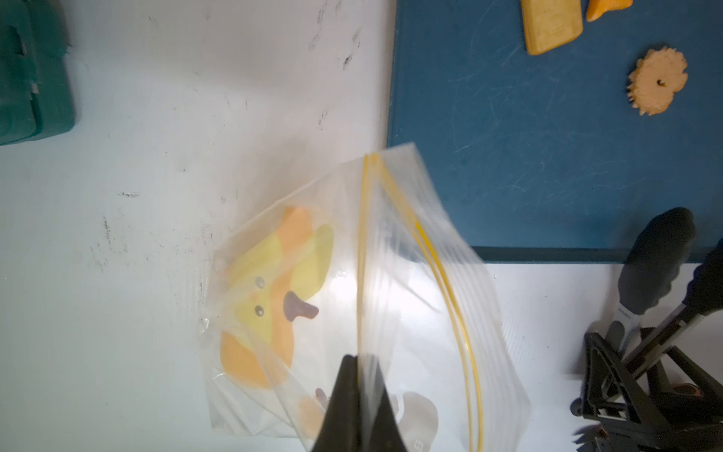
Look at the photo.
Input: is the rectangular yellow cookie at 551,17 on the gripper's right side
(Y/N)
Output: Y
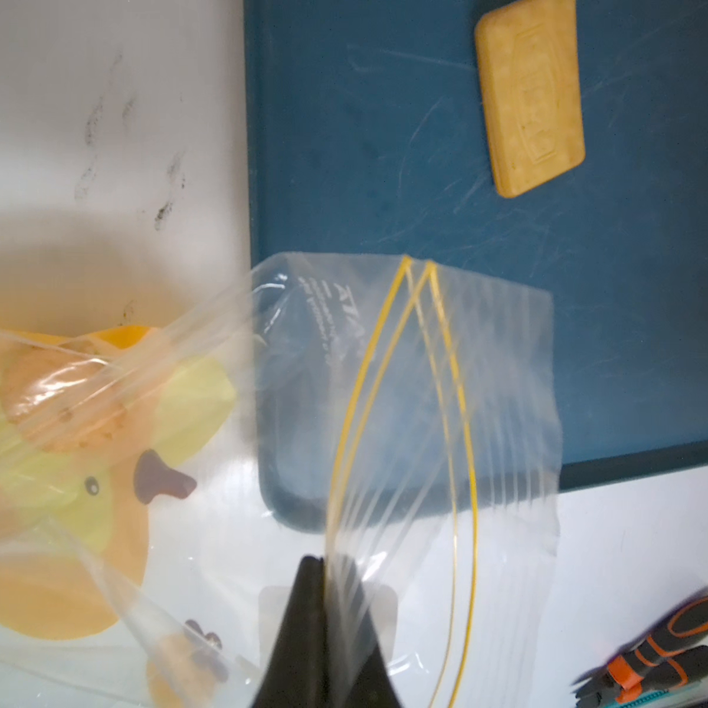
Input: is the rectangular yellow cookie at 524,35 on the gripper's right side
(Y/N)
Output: Y
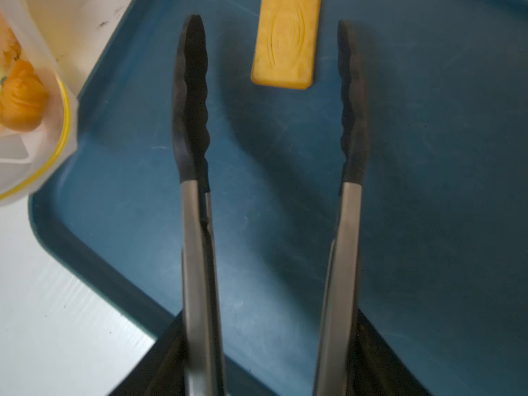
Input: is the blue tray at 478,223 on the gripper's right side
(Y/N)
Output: Y
